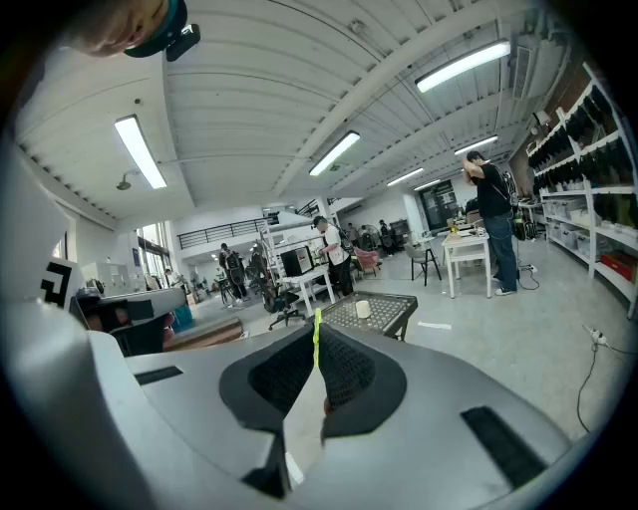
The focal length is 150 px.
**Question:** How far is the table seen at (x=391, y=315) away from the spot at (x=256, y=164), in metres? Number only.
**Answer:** 2.86

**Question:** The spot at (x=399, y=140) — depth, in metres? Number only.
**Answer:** 2.52

